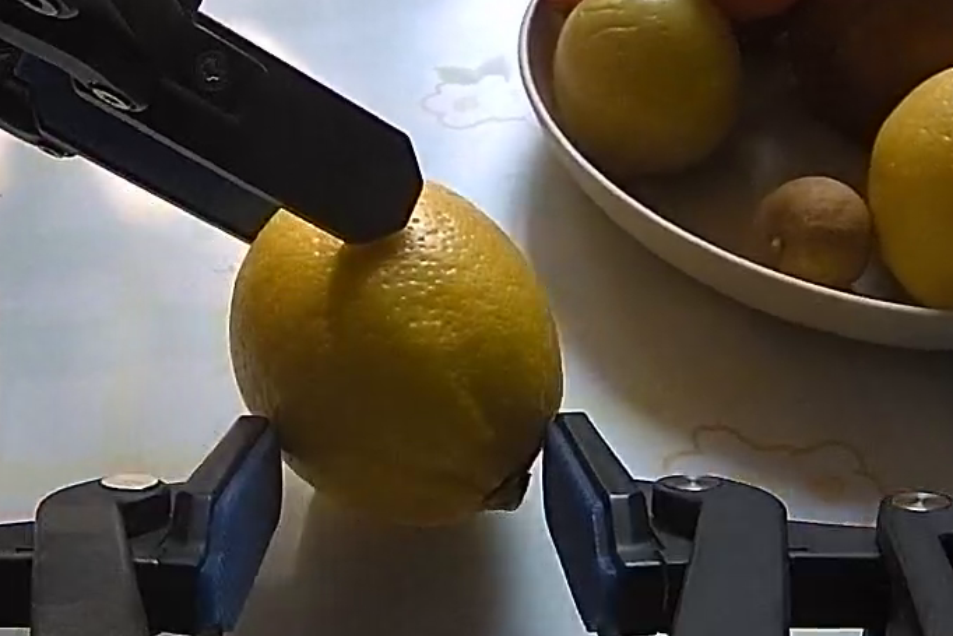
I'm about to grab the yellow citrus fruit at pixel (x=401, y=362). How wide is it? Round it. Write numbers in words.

Four centimetres

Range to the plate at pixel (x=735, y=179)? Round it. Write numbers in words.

Twenty-five centimetres

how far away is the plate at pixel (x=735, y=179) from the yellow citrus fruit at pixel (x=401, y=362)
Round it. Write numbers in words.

Fifteen centimetres

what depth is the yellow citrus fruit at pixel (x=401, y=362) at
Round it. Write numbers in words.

Thirteen centimetres

